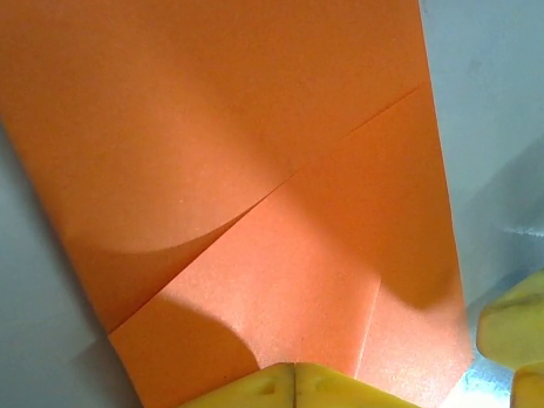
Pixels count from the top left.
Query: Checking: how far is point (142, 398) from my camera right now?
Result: Close to 0.074m.
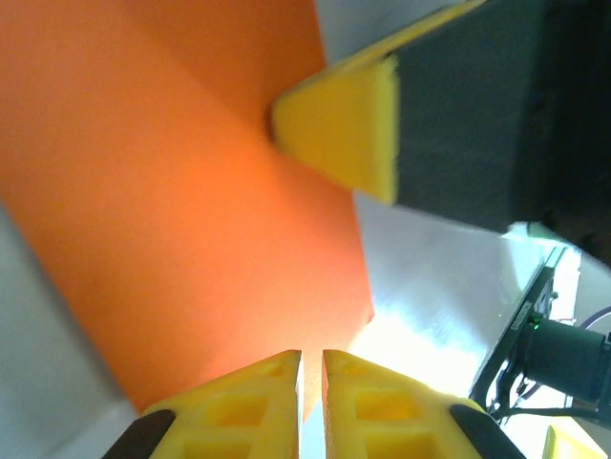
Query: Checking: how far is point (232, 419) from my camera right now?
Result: Close to 0.073m.
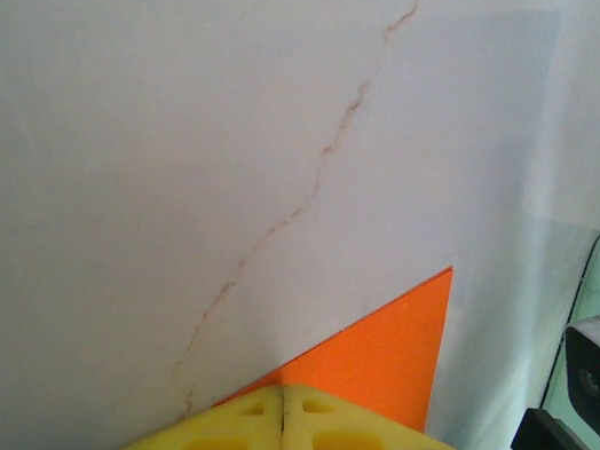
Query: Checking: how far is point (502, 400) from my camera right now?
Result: Close to 0.263m.
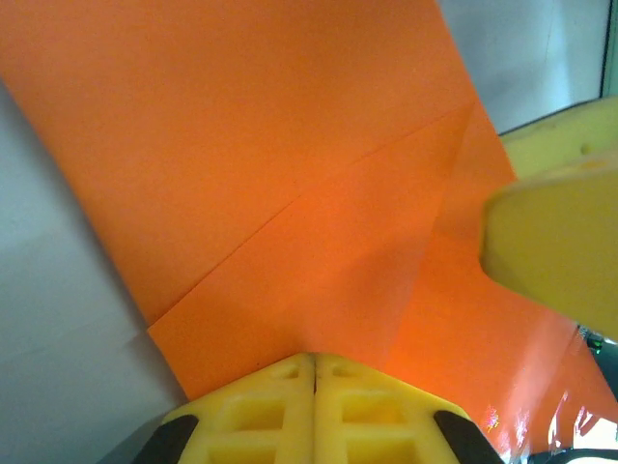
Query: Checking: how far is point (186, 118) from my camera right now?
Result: Close to 0.066m.
